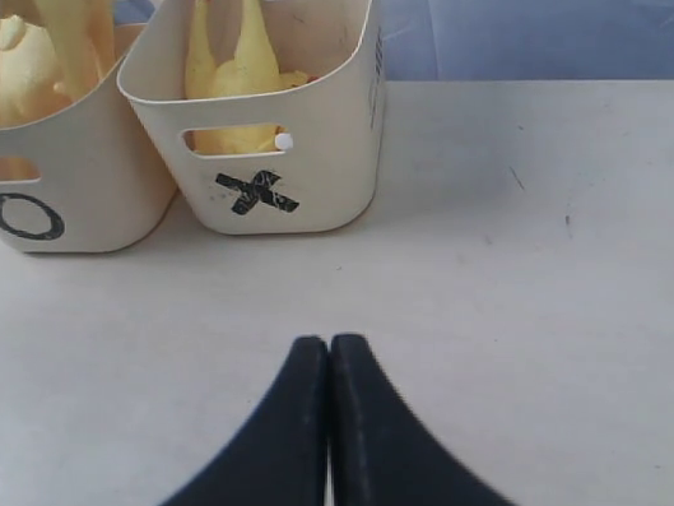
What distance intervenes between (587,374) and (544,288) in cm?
6.6

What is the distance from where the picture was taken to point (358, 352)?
10.9 centimetres

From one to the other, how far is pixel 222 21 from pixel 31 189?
219 millimetres

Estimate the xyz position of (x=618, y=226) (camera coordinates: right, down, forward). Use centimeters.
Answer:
(19.7, -1.9, 44.4)

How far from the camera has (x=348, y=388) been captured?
0.313 ft

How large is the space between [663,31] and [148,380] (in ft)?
1.89

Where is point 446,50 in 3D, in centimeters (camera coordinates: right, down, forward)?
(12.7, -23.5, 71.7)

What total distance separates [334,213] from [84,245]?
0.691 ft

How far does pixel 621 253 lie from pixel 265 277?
0.25m

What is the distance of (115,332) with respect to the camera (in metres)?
0.47

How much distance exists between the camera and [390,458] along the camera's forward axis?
0.08m

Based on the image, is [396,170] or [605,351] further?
[396,170]

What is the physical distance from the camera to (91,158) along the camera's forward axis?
0.46 metres

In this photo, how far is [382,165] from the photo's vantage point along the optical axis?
53.9 cm

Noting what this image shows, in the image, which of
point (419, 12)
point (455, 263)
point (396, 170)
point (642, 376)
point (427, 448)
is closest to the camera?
point (427, 448)

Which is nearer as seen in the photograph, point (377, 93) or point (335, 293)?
point (335, 293)

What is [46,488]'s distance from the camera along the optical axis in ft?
1.32

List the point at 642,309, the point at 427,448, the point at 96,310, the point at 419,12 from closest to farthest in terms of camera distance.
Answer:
the point at 427,448 < the point at 642,309 < the point at 96,310 < the point at 419,12

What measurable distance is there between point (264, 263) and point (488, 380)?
19.2 centimetres

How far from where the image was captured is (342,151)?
1.434 feet

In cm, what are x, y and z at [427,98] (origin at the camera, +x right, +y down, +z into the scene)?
(8.6, -14.7, 59.0)

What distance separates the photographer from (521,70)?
2.302ft

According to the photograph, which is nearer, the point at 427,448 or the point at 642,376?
the point at 427,448
